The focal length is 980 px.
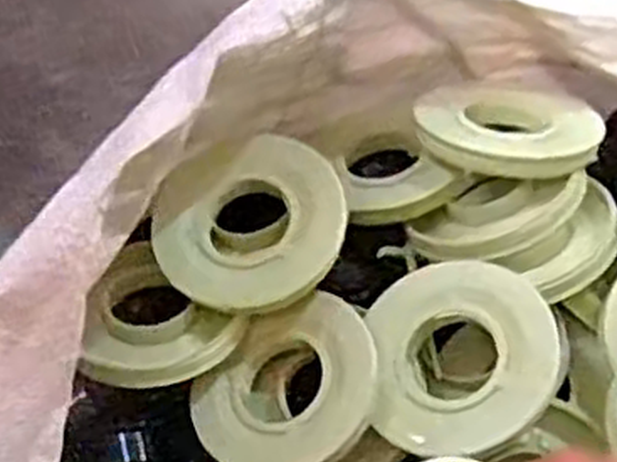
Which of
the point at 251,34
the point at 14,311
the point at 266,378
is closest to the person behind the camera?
the point at 14,311

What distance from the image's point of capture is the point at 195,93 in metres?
0.559

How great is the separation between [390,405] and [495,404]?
0.065 meters

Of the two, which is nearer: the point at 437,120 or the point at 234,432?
the point at 234,432

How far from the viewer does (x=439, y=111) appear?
729 millimetres

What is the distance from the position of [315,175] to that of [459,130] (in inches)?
4.84

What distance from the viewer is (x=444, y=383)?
0.677 meters

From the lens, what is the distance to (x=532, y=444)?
0.625 m

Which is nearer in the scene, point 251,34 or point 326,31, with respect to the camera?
point 251,34

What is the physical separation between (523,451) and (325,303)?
0.518 feet

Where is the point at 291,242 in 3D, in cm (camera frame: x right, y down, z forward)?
(-1.1, 0.8, 65.9)

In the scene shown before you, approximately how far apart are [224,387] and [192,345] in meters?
0.036

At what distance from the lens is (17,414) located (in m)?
0.519

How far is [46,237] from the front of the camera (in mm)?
503

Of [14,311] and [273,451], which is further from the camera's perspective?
[273,451]

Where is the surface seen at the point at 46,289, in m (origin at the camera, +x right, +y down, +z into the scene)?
(-0.137, 0.031, 0.502)

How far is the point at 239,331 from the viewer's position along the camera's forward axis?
0.658 meters

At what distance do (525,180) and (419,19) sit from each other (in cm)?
13.7

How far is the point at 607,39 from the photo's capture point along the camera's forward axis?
711mm

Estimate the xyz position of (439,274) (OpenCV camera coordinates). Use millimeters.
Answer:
(85, 28, 639)

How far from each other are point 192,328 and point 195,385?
1.54 inches

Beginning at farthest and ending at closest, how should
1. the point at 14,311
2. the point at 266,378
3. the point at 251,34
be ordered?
the point at 266,378 > the point at 251,34 > the point at 14,311

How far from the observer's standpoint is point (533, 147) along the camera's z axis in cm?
70.5
